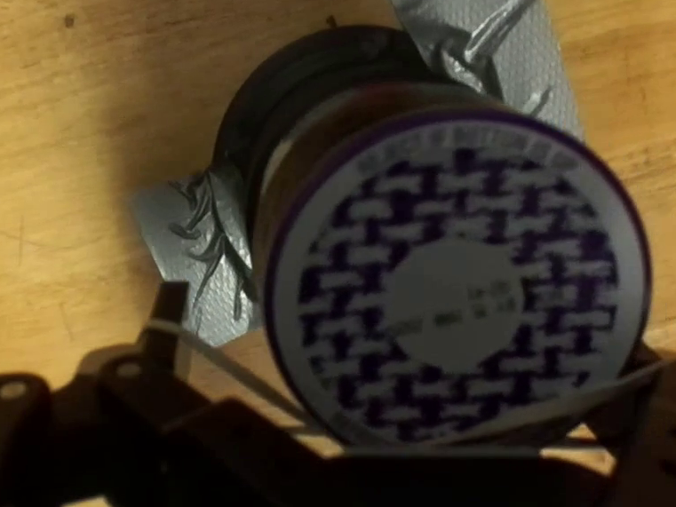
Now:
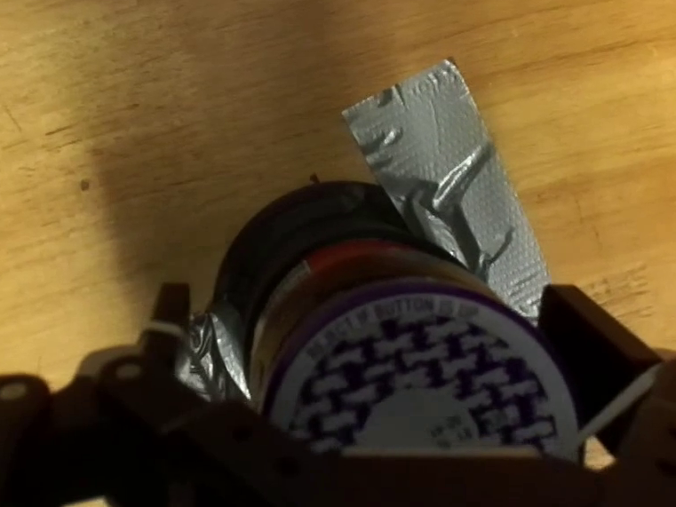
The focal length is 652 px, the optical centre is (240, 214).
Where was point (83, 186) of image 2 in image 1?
[67, 22]
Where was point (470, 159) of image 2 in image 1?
[511, 4]
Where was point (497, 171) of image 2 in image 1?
[540, 20]
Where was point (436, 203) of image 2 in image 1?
[468, 55]
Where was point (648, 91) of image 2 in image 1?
out of view
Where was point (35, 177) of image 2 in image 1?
[11, 10]
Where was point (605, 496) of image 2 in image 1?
on the gripper
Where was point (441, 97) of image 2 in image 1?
out of view
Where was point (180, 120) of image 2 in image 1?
out of view
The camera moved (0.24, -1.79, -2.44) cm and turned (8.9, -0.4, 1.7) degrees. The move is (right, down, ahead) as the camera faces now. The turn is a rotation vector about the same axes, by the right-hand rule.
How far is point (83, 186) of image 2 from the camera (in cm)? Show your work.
Same point in image 1: (67, 22)
Lens distortion: small
With the camera's turn undone = (67, 22) rotated by (-8.9, 0.4, -1.7) degrees = (73, 133)
Parallax in y = 133 − 186 = -53 px
Pixels from centre = 133 − 214 = -81 px
Depth = (focal length × move down − pixels from centre × move ahead) / parallax = (652 × (-1.79) − (-81) × (-2.44)) / (-53) = (-1167.08 − 197.64) / (-53) = -1364.72 / (-53) = 25.7 cm
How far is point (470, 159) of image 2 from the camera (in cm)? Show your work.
Same point in image 1: (511, 4)
Lens distortion: small
With the camera's turn undone = (511, 4) rotated by (-8.9, 0.4, -1.7) degrees = (501, 103)
Parallax in y = 103 − 159 = -56 px
Pixels from centre = 103 − 214 = -111 px
Depth = (focal length × move down − pixels from centre × move ahead) / parallax = (652 × (-1.79) − (-111) × (-2.44)) / (-56) = (-1167.08 − 270.84) / (-56) = -1437.92 / (-56) = 25.7 cm
